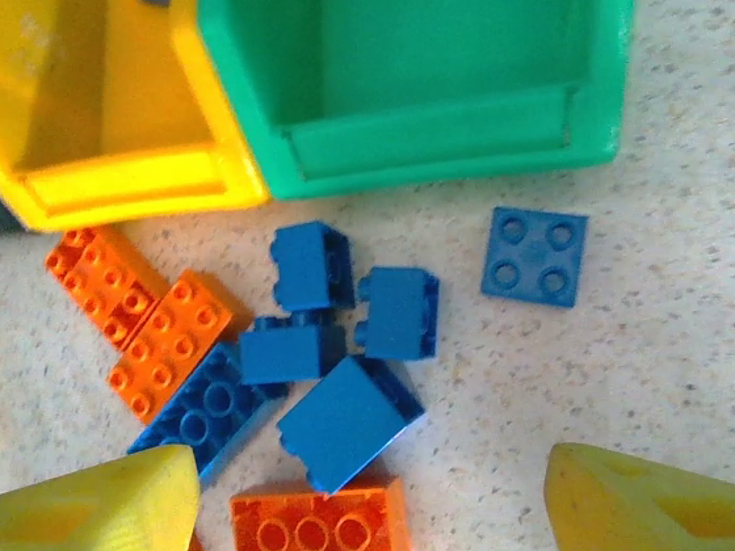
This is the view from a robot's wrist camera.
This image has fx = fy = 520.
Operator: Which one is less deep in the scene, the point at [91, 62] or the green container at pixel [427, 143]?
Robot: The green container at pixel [427, 143]
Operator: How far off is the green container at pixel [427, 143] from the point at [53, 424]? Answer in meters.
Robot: 0.229 m
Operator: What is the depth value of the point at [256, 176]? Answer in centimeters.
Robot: 18.9 cm
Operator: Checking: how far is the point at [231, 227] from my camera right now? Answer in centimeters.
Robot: 23.5 cm
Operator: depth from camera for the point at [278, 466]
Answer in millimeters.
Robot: 215 mm
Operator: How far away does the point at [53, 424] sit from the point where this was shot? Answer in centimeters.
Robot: 25.4 cm
